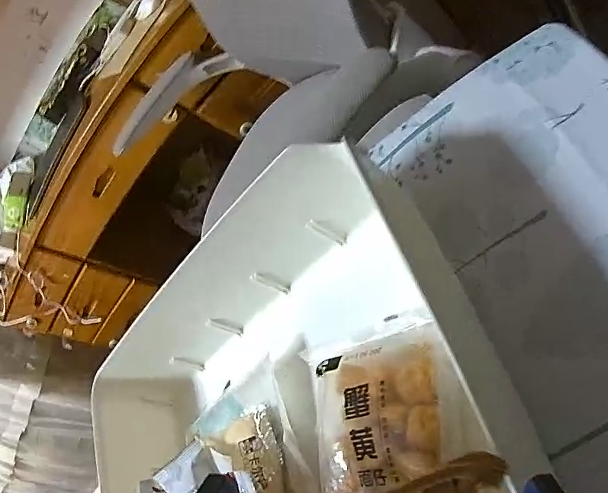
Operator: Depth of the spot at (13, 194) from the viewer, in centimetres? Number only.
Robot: 111
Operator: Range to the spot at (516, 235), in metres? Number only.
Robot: 0.25
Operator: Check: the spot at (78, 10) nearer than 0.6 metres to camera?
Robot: No.
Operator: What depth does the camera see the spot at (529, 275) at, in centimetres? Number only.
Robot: 24
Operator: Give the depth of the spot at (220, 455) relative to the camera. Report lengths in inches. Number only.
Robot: 12
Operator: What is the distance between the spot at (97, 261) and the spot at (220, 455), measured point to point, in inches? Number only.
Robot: 39
